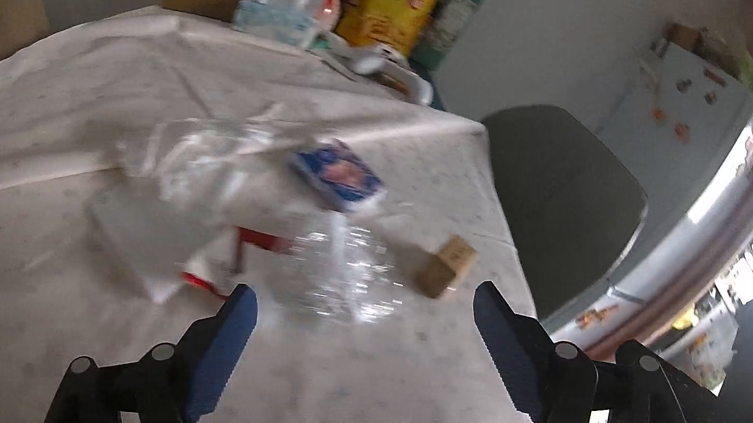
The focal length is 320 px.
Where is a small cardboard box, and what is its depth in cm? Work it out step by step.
Position in the image: (444, 266)
Edge pixels: (430, 255), (459, 280)
Size in pixels = √((459 − 430)² + (280 − 255)²) = 38 px
True size ≈ 2.8 cm
Distance = focal length × true size / size in pixels = 320 × 2.8 / 38 = 23.6 cm
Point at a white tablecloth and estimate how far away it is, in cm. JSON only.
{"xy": [101, 117], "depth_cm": 20.4}
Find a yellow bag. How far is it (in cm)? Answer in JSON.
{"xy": [394, 3], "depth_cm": 66.0}
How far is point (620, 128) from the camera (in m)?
0.898
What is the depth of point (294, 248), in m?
0.163
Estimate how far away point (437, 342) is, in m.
0.208
